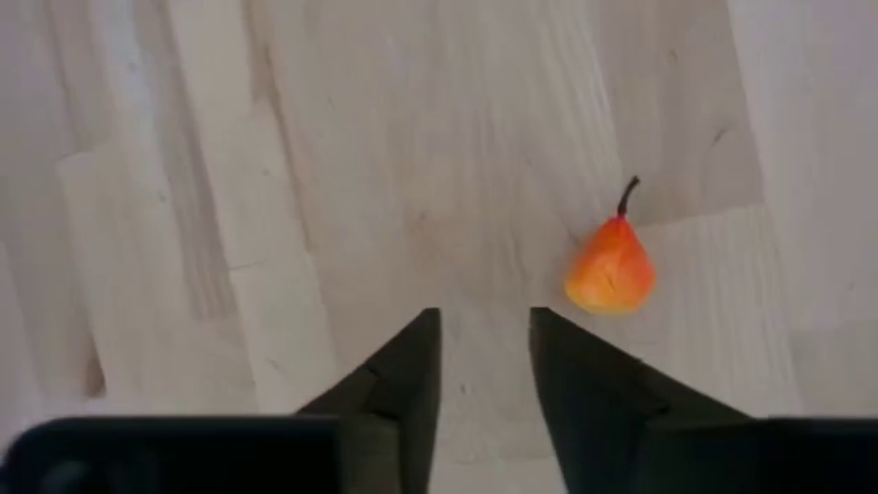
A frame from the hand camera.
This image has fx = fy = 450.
Input: Which direction, right or left, do you sweep the elongated red-orange fruit at (611,276) to get it closer to the gripper, as the camera sees it?
Output: left
Input: Suppose the picture is rotated 270 degrees clockwise. Is the elongated red-orange fruit at (611,276) then in the top or bottom half?
Output: top
